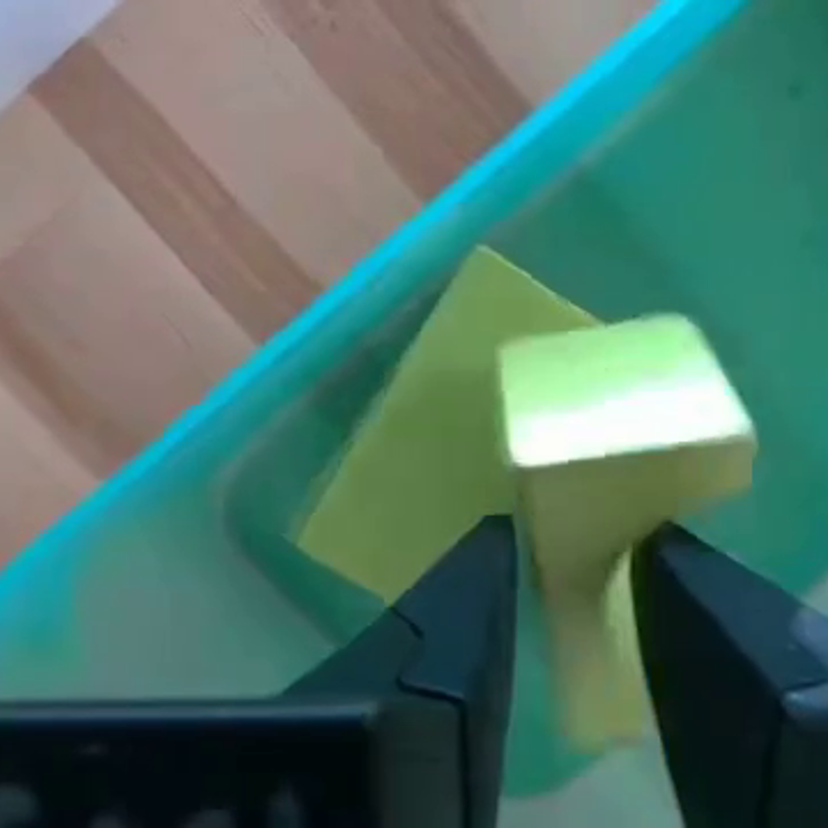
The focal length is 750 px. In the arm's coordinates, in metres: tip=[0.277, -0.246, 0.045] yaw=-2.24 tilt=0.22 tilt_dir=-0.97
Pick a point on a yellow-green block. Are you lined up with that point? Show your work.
Yellow-green block: at (622, 438)
Spot straight below the gripper: (578, 544)
Error right in the picture ~ 0.002 m
Error up in the picture ~ 0.018 m
Picture right, in the arm's axes = (cos(yaw), sin(yaw)) = (cos(-2.24), sin(-2.24)) = (-0.620, -0.784)
Picture up, in the arm's axes = (-sin(yaw), cos(yaw)) = (0.784, -0.620)
Move = error right * picture right + error up * picture up = 0.002 * (-0.620, -0.784) + 0.018 * (0.784, -0.620) = (0.013, -0.013) m
Target = tip + move = (0.277, -0.246) + (0.013, -0.013) = (0.290, -0.259) m
Distance to move = sqrt(0.013**2 + (-0.013)**2) = 0.018 m
Lined up (within 0.02 m)? 0.018 < 0.02, so yes
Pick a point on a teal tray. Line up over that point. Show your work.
Teal tray: at (127, 553)
Spot straight below the gripper: (578, 544)
Error right in the picture ~ -0.088 m
Error up in the picture ~ -0.017 m
Picture right, in the arm's axes = (cos(yaw), sin(yaw)) = (cos(-2.24), sin(-2.24)) = (-0.620, -0.784)
Picture up, in the arm's axes = (-sin(yaw), cos(yaw)) = (0.784, -0.620)
Move = error right * picture right + error up * picture up = -0.088 * (-0.620, -0.784) + (-0.017) * (0.784, -0.620) = (0.041, 0.080) m
Target = tip + move = (0.277, -0.246) + (0.041, 0.080) = (0.318, -0.166) m
Distance to move = sqrt(0.041**2 + 0.080**2) = 0.090 m
Lined up already (within 0.02 m)? 0.090 >= 0.02, so no
